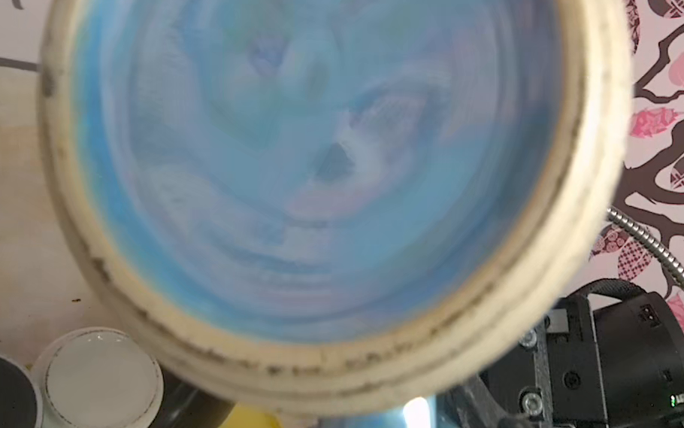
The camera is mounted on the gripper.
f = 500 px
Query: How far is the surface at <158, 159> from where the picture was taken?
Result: 0.070 meters
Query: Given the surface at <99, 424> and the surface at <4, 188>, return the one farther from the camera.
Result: the surface at <4, 188>
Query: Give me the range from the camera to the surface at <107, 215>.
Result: 0.069 meters
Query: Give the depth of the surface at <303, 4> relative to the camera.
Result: 0.065 meters
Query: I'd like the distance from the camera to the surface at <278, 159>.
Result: 0.066 meters
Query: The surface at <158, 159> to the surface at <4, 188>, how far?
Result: 0.543 meters
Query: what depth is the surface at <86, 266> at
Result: 0.070 meters
